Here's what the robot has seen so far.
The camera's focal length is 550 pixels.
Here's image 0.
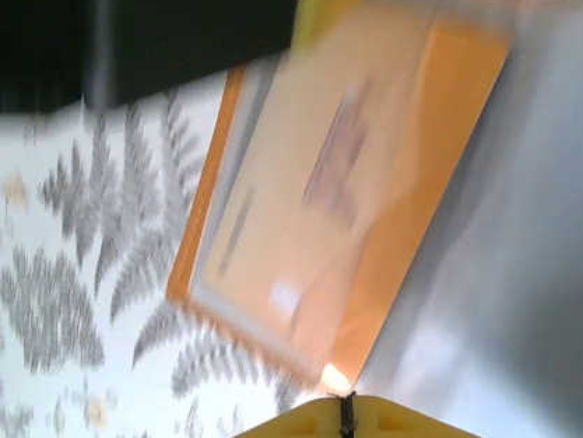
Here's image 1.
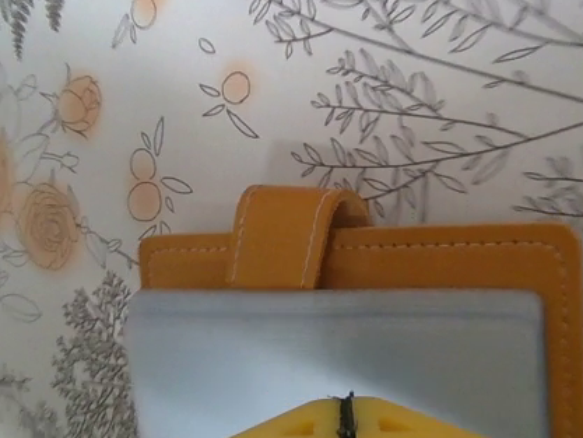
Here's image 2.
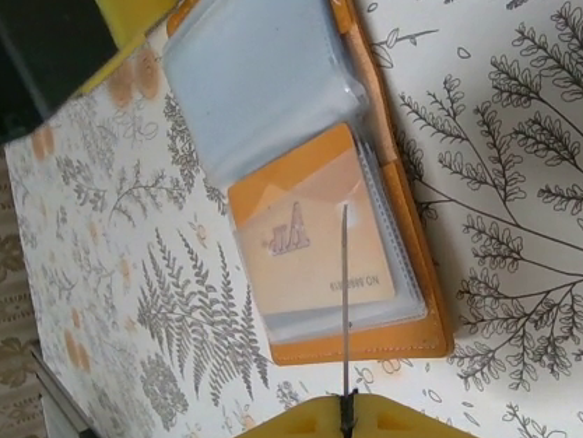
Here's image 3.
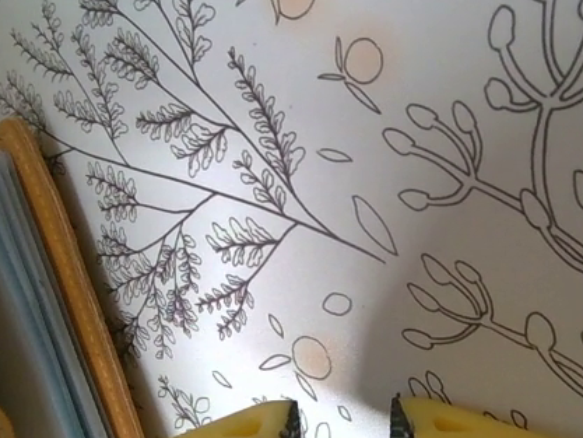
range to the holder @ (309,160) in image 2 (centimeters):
18.0
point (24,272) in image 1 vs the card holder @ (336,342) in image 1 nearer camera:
card holder @ (336,342) in image 1
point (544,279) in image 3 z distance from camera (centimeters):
7.3
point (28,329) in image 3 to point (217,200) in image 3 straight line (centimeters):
6.2
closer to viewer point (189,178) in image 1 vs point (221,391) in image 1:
point (221,391) in image 1
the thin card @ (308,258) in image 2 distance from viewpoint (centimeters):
19.1
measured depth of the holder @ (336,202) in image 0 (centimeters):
14.1
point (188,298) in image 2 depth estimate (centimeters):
30.9
